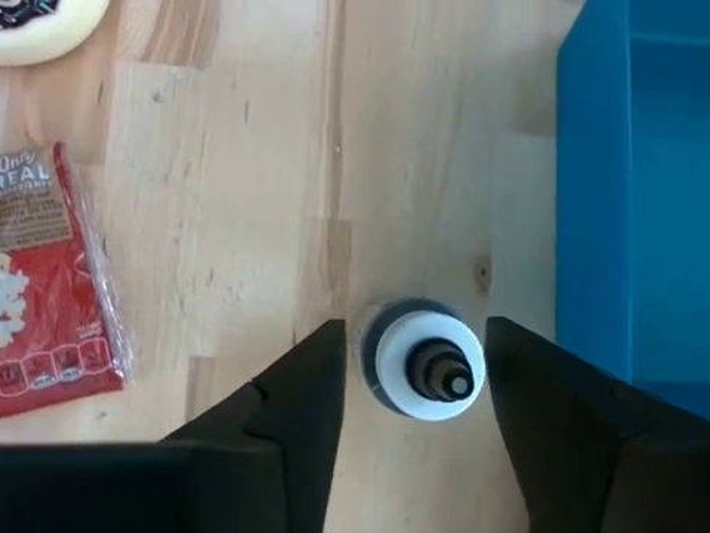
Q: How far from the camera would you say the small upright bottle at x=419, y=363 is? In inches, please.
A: 4.4
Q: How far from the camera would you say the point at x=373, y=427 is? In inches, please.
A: 8.3
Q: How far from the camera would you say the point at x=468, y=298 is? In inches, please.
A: 8.6
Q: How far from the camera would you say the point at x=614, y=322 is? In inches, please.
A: 6.2
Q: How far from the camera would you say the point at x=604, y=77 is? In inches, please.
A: 6.8
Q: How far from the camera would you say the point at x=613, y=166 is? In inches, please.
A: 6.5
